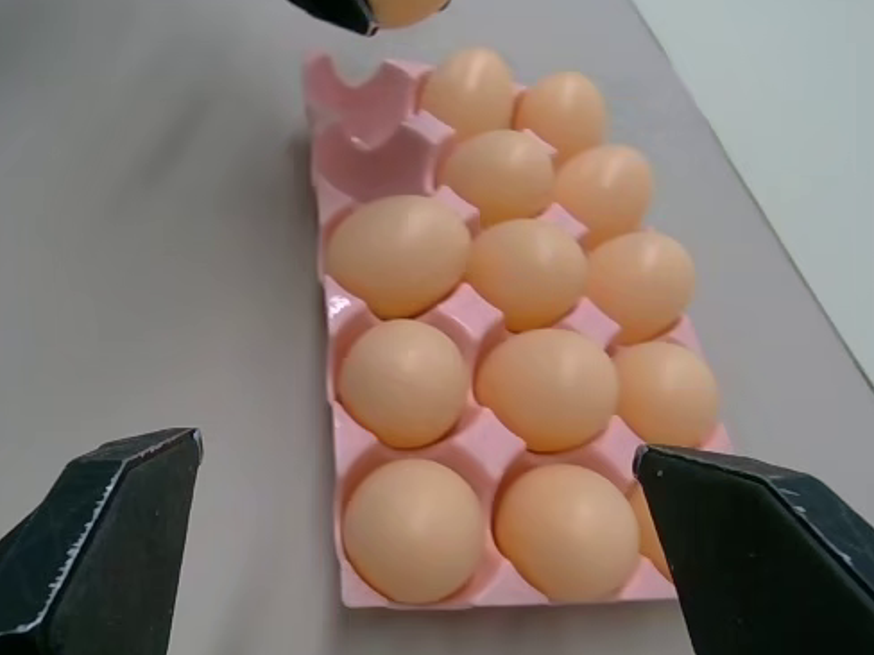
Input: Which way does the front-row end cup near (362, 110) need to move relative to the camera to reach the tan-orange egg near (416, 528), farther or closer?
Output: closer
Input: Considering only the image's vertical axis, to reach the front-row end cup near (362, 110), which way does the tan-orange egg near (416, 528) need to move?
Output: up
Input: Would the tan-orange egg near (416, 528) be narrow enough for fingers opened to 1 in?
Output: no
